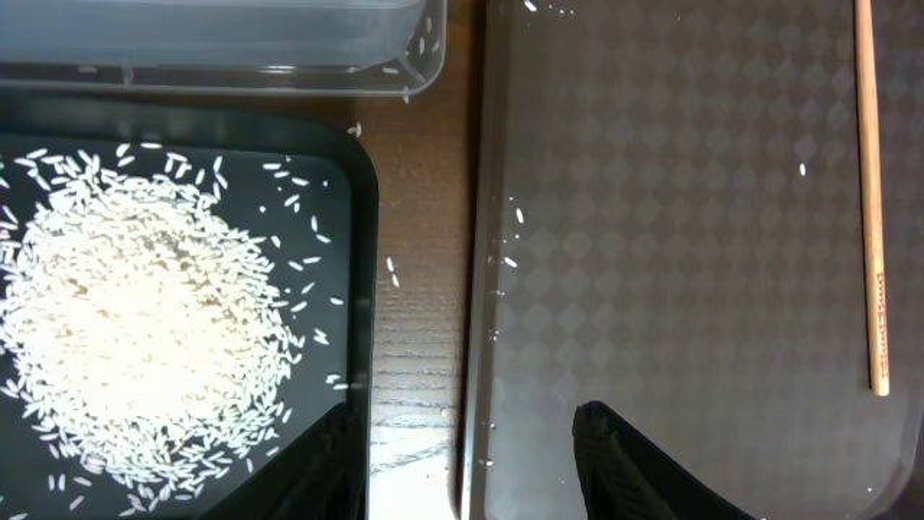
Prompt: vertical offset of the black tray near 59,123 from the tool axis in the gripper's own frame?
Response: Up: 1.7 in.

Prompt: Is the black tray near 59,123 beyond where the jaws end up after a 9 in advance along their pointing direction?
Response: No.

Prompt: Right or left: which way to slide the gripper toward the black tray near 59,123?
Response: Left.

